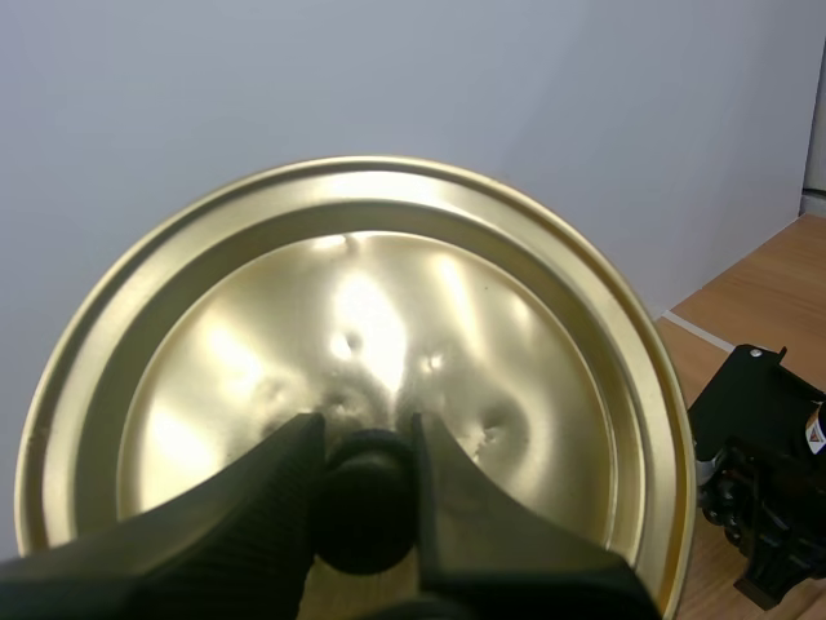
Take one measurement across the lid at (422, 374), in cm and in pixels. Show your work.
True span ≈ 16.4 cm
Endpoints: (61, 340), (682, 400)
Apparent span = √((682 - 61)² + (400 - 340)²) = 624 px
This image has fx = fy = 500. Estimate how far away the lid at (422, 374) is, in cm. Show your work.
Distance from the camera = focal length × true span / apparent span = 500 × 16.4 / 624 = 13.1 cm
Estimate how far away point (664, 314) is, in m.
0.652
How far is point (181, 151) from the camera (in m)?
0.317
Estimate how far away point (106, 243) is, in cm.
32.1
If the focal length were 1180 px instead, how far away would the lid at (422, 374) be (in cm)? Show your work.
Distance from the camera = focal length × true span / apparent span = 1180 × 16.4 / 624 = 31.0 cm
